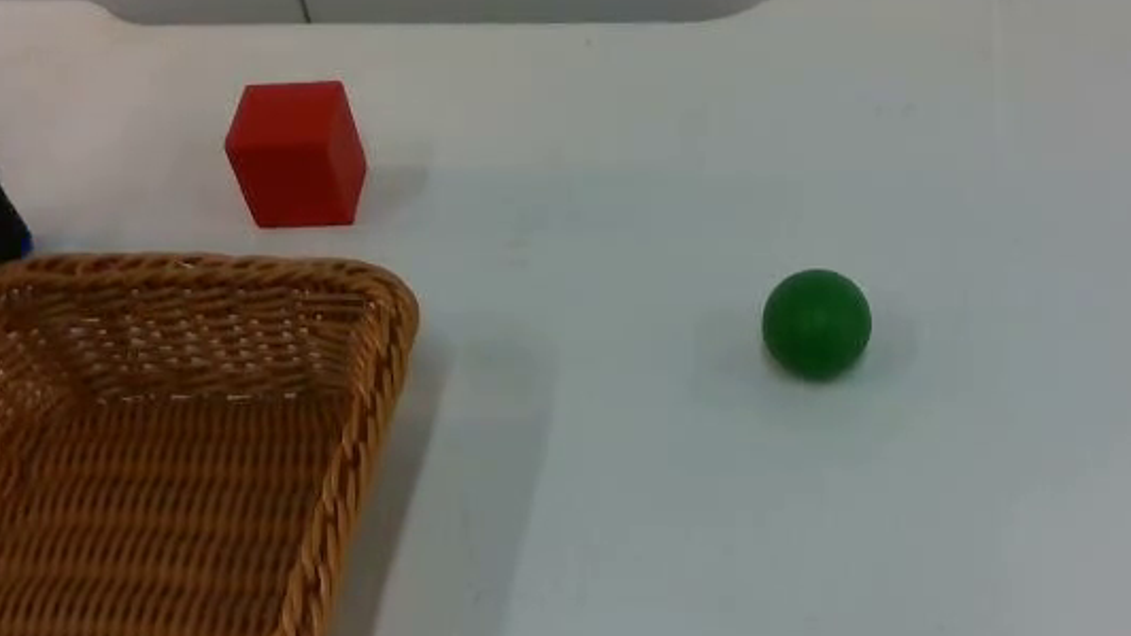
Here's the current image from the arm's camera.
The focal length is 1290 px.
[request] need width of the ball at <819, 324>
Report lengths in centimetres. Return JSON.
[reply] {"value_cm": 4.3}
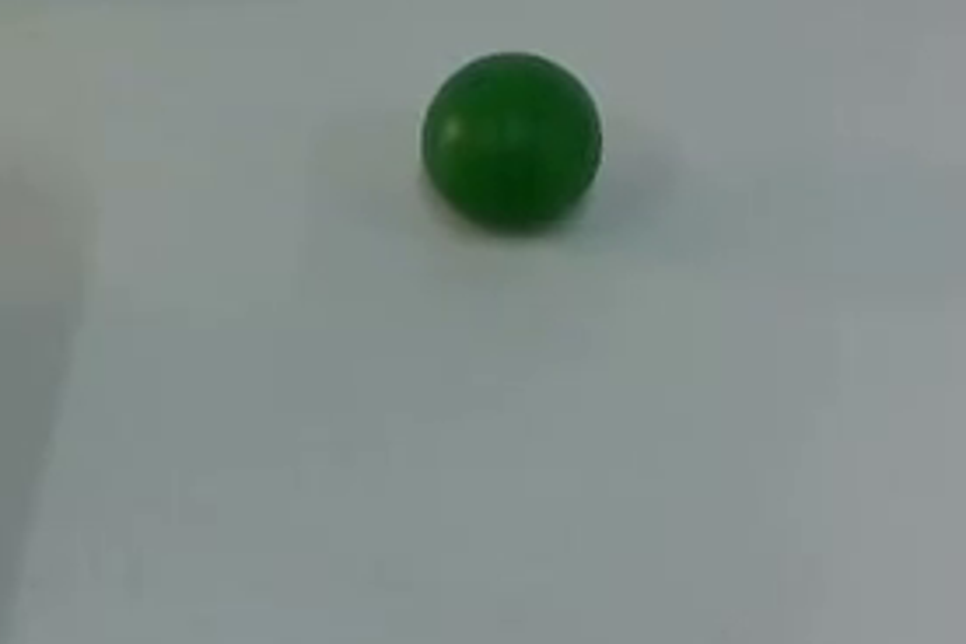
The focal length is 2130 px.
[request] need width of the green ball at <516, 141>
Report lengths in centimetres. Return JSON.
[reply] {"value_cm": 4.4}
